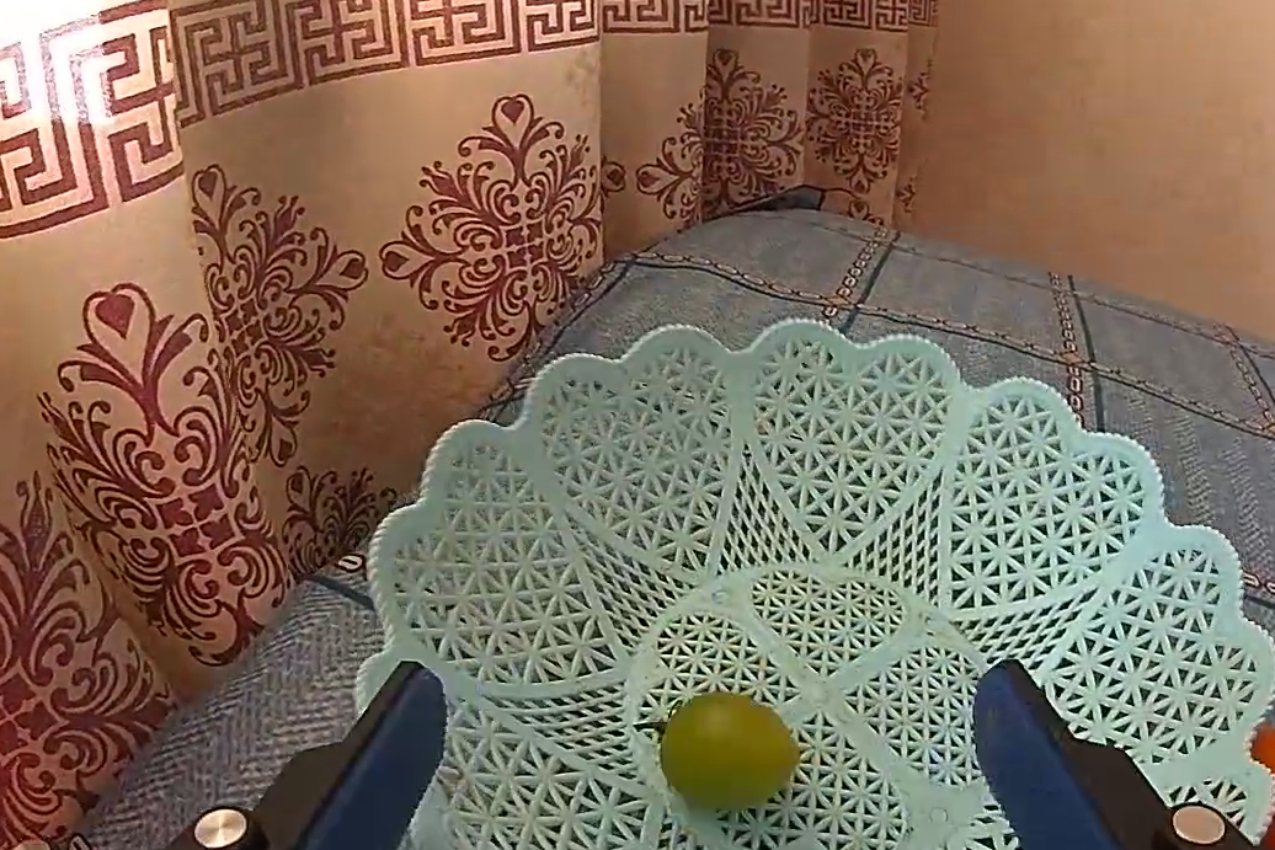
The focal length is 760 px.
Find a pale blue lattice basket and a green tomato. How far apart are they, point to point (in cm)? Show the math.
Pale blue lattice basket: pixel (810, 522), depth ≈ 24.9 cm
Green tomato: pixel (727, 749), depth ≈ 15.8 cm
Difference across the image ≈ 5.3 cm
Depth difference = 24.9 - 15.8 = 9.1 cm
Total distance = sqrt(difference across the image^2 + depth difference^2) = sqrt(5.3^2 + 9.1^2) = 10.5 cm
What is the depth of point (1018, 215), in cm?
101.4
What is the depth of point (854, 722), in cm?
19.1
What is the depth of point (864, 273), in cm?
43.1
